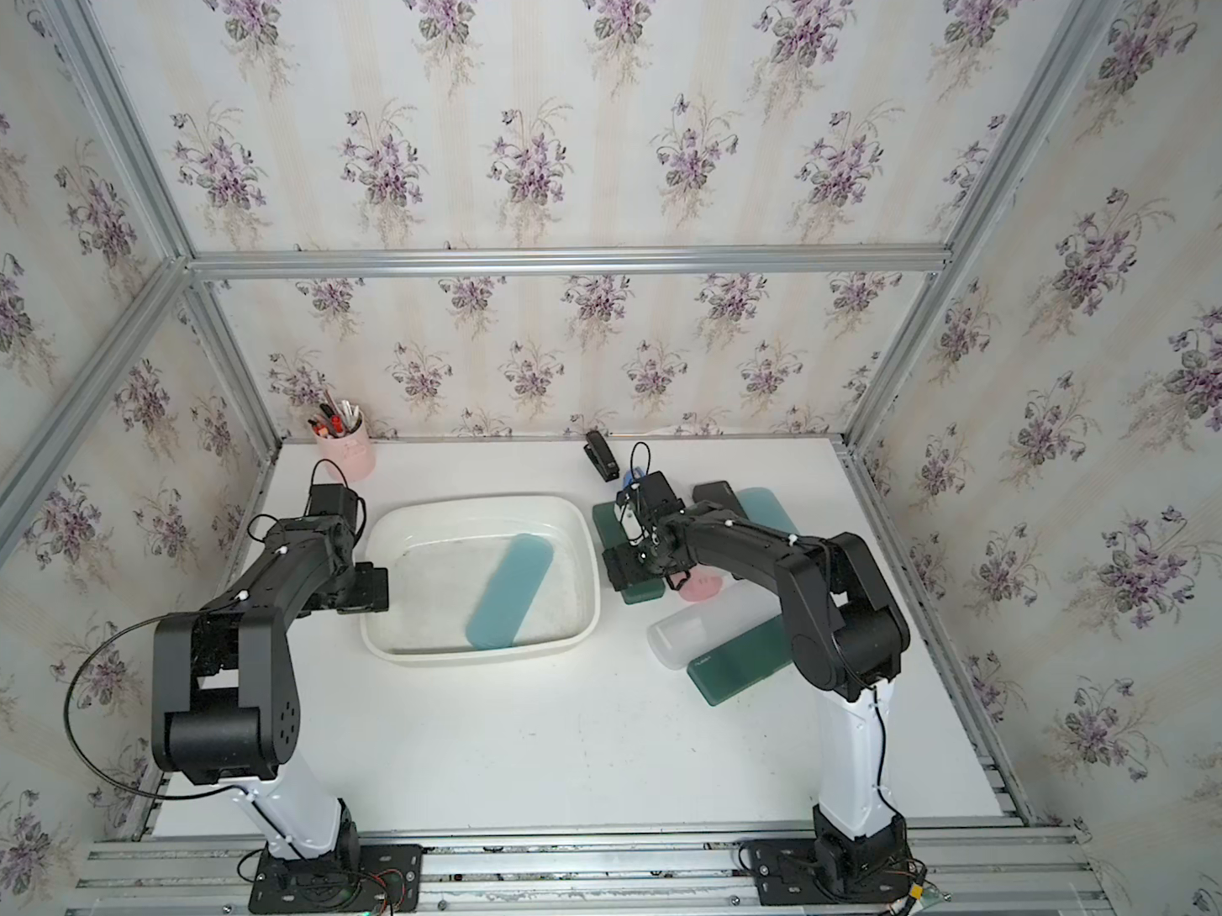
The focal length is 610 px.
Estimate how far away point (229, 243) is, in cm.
94.7
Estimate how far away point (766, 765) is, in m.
0.85
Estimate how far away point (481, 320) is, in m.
1.08
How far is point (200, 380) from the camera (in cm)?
104.4
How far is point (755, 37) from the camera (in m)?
0.78
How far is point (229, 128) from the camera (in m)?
0.83
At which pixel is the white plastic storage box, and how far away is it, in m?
(443, 551), 1.060 m
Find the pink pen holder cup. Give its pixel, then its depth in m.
(355, 450), 1.099 m
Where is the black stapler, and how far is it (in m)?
(600, 455), 1.163 m
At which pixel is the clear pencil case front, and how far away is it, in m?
(677, 639), 0.943 m
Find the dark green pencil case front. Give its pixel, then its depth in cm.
(722, 673), 90.9 cm
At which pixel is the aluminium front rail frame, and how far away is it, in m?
(1000, 898), 0.742 m
